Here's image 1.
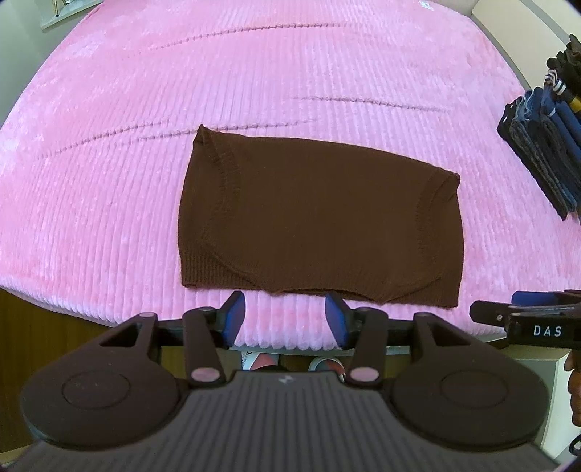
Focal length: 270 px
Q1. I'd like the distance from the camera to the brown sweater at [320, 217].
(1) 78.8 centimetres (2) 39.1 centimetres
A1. (2)

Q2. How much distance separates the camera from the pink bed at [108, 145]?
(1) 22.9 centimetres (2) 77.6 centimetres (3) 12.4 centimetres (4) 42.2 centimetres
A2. (4)

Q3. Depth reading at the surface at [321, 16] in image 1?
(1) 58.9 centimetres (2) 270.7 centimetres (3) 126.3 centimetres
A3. (1)

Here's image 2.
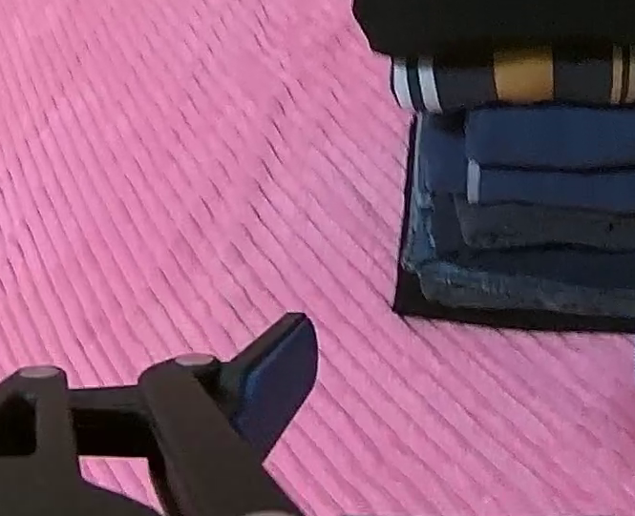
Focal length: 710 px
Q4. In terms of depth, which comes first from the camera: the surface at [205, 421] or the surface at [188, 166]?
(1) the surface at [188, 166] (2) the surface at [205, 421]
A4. (2)

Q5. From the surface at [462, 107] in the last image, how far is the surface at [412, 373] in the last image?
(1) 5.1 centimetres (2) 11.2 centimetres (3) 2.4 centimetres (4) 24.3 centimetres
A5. (4)

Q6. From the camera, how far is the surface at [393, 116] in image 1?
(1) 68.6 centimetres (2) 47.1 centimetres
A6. (2)

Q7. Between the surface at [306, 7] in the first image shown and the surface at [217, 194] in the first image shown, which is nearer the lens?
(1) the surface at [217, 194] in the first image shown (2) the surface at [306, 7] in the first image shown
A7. (1)

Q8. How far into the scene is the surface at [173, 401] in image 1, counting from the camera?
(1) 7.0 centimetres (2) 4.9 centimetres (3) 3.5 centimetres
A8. (2)

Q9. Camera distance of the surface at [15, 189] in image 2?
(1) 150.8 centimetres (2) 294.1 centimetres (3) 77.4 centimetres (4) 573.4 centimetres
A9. (3)

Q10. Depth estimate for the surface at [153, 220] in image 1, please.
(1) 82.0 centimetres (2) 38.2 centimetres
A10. (2)

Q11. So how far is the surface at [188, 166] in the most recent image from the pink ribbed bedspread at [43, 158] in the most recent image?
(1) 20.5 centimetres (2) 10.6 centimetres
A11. (1)

